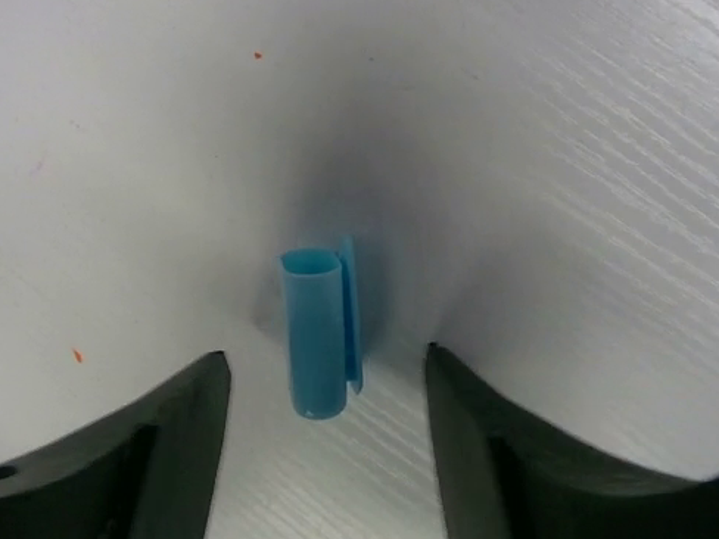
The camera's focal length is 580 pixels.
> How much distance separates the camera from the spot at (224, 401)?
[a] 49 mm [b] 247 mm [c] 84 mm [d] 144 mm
[d]
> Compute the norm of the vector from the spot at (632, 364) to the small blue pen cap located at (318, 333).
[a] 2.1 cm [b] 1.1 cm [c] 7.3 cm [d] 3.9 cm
[c]
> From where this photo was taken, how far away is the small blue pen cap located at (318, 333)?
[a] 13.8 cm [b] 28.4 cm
[a]
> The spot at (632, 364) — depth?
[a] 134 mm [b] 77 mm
[a]
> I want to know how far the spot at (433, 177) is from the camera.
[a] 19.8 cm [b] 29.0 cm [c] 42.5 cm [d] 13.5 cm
[d]
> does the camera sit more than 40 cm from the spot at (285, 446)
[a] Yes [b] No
[b]
